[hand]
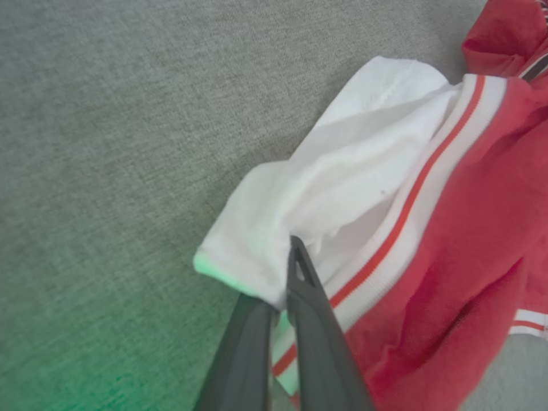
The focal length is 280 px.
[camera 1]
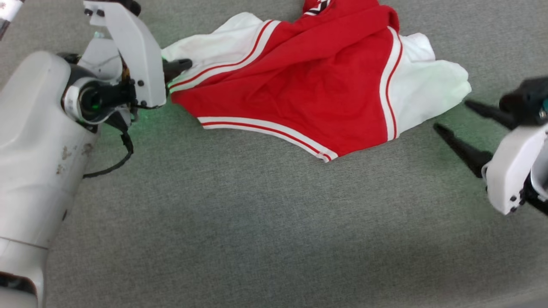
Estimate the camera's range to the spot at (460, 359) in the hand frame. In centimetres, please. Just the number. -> 10.0
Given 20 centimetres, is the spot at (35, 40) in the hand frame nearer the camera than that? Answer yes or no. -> Yes.
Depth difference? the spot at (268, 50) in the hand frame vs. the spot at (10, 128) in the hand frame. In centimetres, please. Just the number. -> 3.9
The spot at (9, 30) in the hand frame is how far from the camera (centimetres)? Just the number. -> 9.0
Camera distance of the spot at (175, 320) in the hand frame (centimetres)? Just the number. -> 9.9
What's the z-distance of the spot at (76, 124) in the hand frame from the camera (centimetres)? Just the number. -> 9.4
